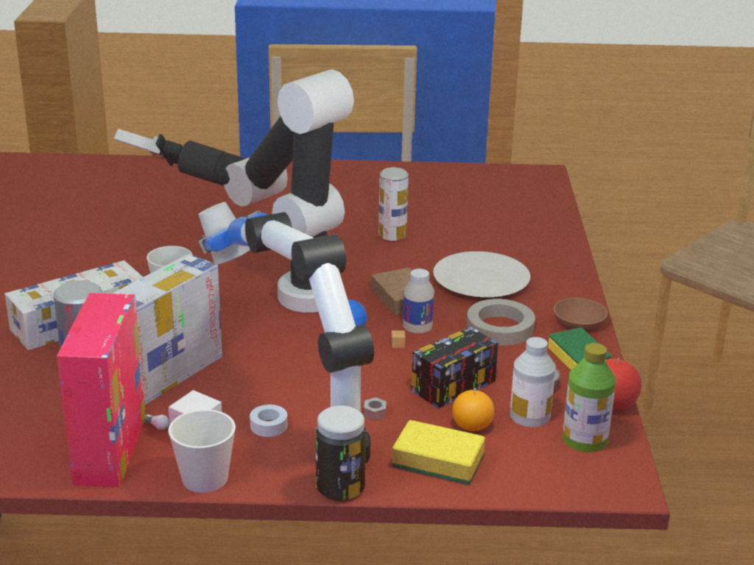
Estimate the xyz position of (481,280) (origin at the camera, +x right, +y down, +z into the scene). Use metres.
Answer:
(0.186, -0.003, 2.213)

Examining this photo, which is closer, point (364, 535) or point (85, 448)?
point (85, 448)

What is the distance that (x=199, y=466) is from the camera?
164.5 cm

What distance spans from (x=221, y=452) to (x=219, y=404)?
140 millimetres

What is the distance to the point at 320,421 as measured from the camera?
162.6 cm

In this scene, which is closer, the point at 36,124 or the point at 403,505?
the point at 403,505

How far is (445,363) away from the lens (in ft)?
6.038

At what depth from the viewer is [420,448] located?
1716 millimetres

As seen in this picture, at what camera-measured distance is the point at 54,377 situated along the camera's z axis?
6.295 feet

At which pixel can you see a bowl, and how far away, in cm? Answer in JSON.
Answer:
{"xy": [580, 313], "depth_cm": 211.3}

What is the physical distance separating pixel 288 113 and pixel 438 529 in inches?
53.88

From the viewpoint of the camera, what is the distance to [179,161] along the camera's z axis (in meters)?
2.335

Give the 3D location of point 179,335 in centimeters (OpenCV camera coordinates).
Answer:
(-29.9, 8.1, 187.4)

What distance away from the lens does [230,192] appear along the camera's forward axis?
2.329 metres

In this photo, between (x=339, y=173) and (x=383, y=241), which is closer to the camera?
(x=383, y=241)

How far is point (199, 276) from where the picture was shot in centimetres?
187.1

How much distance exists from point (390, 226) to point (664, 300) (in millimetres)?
1179

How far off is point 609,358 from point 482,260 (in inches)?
15.43
